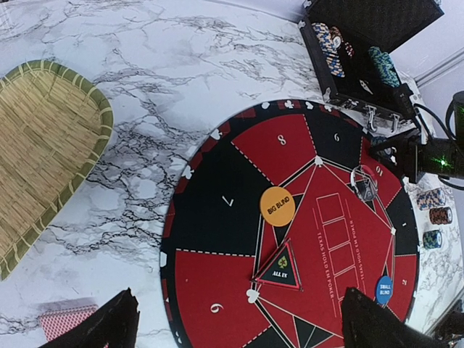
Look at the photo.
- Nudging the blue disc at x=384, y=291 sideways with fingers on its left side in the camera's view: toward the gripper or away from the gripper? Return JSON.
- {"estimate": "away from the gripper"}
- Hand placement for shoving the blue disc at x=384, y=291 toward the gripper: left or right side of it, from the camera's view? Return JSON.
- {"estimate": "right"}
